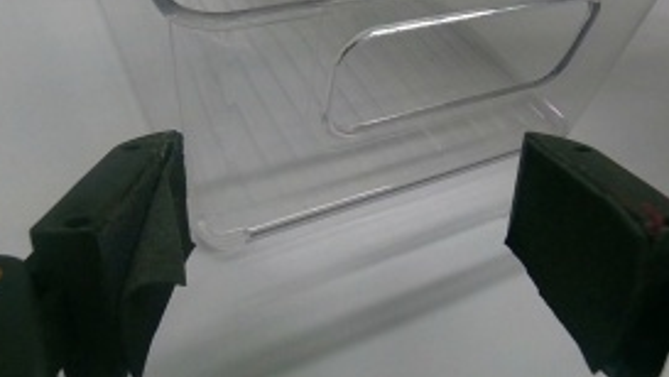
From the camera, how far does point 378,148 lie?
0.197 meters

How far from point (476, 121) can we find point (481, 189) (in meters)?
0.034

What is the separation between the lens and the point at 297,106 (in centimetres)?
13.6

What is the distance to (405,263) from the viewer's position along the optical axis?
0.551 feet

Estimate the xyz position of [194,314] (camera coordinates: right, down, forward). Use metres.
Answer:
(-0.039, 0.035, 0.146)

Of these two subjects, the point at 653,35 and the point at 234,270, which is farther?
the point at 653,35

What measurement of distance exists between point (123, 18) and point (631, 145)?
21.8cm

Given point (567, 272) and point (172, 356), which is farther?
point (172, 356)

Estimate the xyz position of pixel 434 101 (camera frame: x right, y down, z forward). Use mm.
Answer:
(41, -35, 218)

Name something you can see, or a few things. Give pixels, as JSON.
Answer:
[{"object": "clear plastic bin", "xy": [444, 69]}]

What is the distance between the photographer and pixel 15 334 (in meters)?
0.061

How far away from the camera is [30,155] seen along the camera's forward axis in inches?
6.81

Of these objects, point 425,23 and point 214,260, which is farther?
point 214,260

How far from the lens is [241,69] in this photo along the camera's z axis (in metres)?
0.116

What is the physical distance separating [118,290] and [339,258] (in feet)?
0.310

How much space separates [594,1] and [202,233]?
13.2cm

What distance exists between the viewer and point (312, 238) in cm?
16.8

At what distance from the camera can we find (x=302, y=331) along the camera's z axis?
14.8cm
